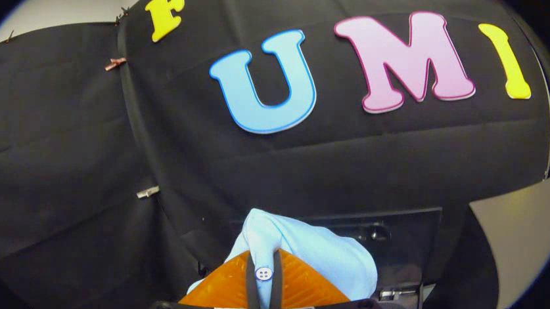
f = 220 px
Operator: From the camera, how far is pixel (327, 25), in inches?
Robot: Estimated at 19.5 in.
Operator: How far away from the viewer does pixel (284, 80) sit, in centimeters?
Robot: 59.8 cm, roughly.
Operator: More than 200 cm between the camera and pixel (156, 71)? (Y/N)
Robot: N
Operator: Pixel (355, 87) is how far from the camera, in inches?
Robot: I'd say 21.1 in.
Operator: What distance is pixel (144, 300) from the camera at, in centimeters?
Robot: 64.8 cm or so.
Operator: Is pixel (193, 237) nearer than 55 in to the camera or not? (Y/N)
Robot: Y
